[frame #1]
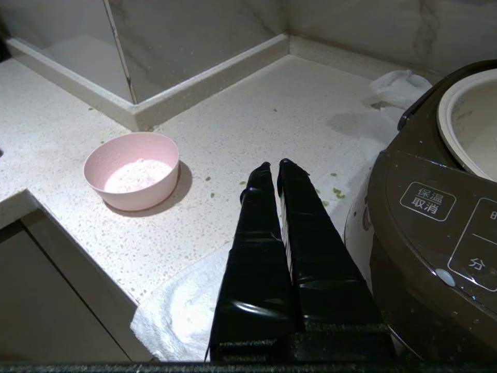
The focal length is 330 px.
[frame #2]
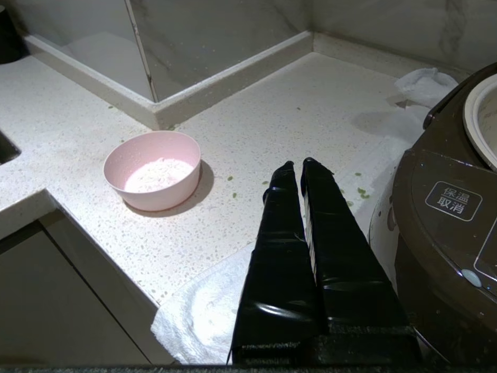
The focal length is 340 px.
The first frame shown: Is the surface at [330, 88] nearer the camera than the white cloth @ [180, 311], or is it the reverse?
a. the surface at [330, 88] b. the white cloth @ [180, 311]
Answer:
b. the white cloth @ [180, 311]
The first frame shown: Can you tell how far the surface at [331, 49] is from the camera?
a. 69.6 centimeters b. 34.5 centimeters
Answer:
a. 69.6 centimeters
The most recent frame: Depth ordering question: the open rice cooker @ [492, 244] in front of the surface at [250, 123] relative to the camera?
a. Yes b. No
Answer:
a. Yes
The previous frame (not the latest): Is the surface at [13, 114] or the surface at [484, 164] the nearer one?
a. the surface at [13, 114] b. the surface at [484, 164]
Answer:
b. the surface at [484, 164]
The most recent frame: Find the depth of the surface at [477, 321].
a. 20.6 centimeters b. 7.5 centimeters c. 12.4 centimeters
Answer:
c. 12.4 centimeters
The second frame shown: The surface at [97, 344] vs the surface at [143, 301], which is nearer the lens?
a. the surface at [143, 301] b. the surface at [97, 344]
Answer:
a. the surface at [143, 301]
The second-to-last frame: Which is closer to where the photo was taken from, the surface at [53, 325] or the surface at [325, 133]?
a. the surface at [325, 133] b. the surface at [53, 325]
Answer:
a. the surface at [325, 133]
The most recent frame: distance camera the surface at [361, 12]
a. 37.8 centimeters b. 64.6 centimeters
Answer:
b. 64.6 centimeters
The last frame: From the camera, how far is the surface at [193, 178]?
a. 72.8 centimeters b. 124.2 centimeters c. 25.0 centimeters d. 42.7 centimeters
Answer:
d. 42.7 centimeters
